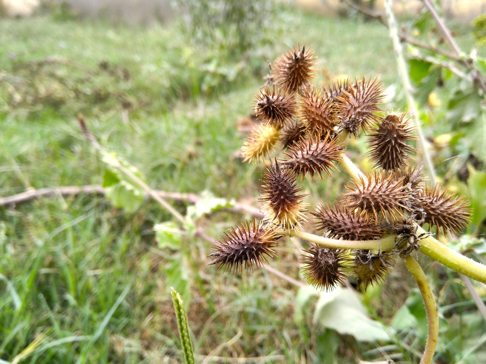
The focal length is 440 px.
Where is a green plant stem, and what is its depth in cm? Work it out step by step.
Location: (346, 243)
Edges: (282, 233), (394, 246)
Size in pixels = sqrt((394 - 282)^2 + (246 - 233)^2) = 113 px
True size ≈ 3.4 cm
Distance from the camera = focal length * true size / size in pixels = 440 * 3.4 / 113 = 13.2 cm
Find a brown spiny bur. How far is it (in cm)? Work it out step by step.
Location: (244, 247)
Edges: (210, 263), (277, 234)
Size in pixels = sqrt((277 - 210)^2 + (263 - 234)^2) = 73 px
True size ≈ 2.2 cm
Distance from the camera = focal length * true size / size in pixels = 440 * 2.2 / 73 = 13.3 cm
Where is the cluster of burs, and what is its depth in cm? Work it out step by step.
Location: (318, 152)
Edges: (271, 65), (388, 271)
Size in pixels = sqrt((388 - 271)^2 + (271 - 65)^2) = 237 px
True size ≈ 7.7 cm
Distance from the camera = focal length * true size / size in pixels = 440 * 7.7 / 237 = 14.3 cm
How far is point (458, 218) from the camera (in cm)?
14.5
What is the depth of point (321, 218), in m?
0.14
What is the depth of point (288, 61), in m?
0.17
